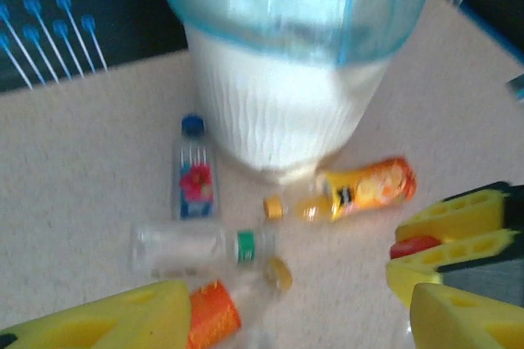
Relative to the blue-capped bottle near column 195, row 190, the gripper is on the right.
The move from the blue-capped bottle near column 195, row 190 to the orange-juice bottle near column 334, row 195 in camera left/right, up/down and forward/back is 166 millimetres right, 7 millimetres down and 17 millimetres forward.
